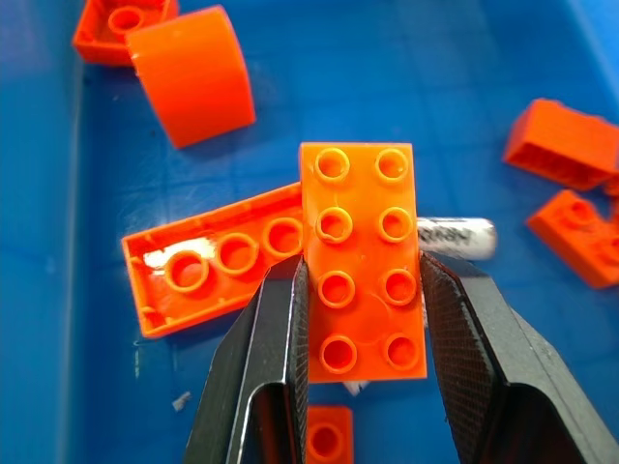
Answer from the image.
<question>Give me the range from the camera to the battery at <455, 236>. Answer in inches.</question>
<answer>5.4 inches.</answer>
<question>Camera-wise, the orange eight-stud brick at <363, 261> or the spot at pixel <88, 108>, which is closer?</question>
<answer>The orange eight-stud brick at <363, 261>.</answer>
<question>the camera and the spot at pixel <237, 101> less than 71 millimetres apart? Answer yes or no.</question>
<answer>No.</answer>
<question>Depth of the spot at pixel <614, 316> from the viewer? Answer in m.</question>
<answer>0.141 metres.</answer>
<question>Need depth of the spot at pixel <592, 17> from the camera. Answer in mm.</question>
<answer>175 millimetres.</answer>
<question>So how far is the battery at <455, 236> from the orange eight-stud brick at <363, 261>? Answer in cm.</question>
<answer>5.8 centimetres.</answer>
